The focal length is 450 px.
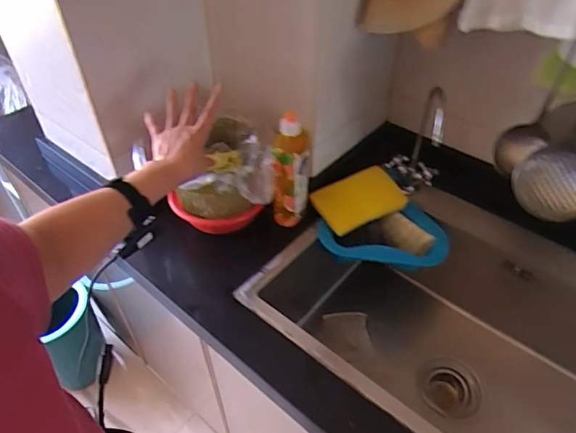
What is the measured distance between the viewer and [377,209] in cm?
80.0

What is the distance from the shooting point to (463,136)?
3.018ft

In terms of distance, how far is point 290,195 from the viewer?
30.51 inches

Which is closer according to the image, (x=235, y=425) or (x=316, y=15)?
(x=316, y=15)

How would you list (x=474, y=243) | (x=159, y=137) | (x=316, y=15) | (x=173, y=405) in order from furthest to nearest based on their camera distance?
(x=173, y=405)
(x=474, y=243)
(x=316, y=15)
(x=159, y=137)

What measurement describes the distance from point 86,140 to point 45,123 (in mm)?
152

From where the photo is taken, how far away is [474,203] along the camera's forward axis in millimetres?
854

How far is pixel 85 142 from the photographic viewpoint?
82.9 cm

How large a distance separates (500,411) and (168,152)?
0.83m

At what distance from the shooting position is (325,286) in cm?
94.9

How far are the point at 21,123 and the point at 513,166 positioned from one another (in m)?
1.11

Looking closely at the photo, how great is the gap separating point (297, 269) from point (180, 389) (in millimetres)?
646

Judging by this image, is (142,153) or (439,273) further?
(439,273)

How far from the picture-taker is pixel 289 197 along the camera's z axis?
777mm

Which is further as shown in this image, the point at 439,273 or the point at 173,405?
the point at 173,405

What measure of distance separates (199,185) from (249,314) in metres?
0.21

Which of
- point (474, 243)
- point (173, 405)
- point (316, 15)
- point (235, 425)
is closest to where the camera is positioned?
point (316, 15)

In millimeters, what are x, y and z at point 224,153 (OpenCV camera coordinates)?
(-111, -110, 793)

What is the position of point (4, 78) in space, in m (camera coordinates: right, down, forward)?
(-0.733, -0.356, 1.173)

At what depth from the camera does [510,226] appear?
82.8cm

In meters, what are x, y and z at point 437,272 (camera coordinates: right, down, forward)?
(0.297, 0.111, 0.904)

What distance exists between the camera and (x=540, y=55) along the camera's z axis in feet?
2.21

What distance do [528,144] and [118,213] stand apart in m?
0.60
